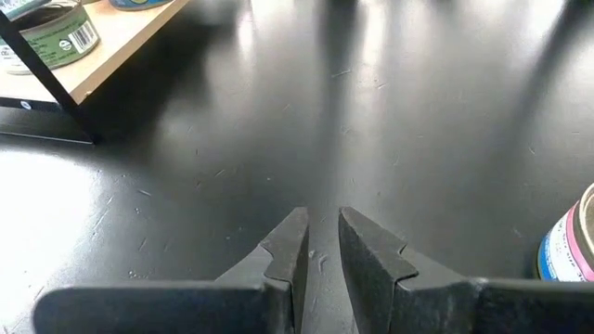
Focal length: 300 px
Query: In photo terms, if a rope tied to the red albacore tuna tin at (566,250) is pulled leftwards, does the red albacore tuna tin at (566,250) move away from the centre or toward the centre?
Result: toward the centre
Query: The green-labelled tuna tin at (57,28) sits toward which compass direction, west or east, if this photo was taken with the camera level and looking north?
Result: west
